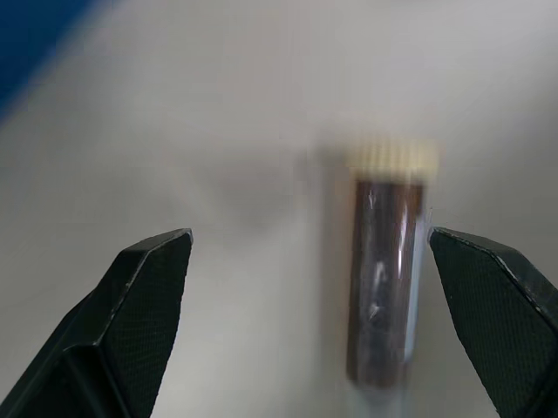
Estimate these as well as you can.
| camera-to-pixel (434, 160) distance | 14.7 cm |
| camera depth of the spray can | not in the image |
| camera-to-brown tube distance | 15.1 cm |
